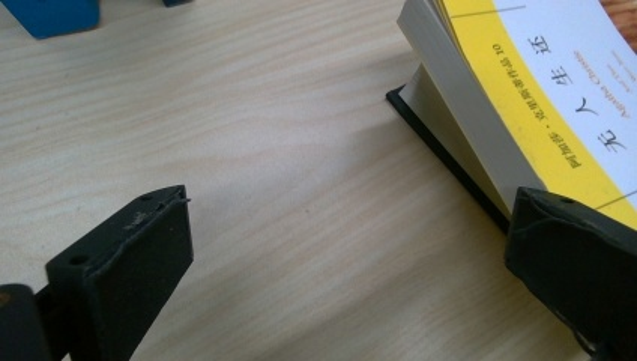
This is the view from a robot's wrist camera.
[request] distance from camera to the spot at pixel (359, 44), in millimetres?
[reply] That's 172 mm.
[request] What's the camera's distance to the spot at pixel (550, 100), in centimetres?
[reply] Somewhere near 10.2 cm.
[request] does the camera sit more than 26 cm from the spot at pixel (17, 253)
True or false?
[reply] False
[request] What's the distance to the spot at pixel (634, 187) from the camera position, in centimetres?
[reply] Somewhere near 9.5 cm.
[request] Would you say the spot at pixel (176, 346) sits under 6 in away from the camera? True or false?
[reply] True
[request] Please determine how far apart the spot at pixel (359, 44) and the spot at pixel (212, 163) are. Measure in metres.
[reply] My estimate is 0.100 m.
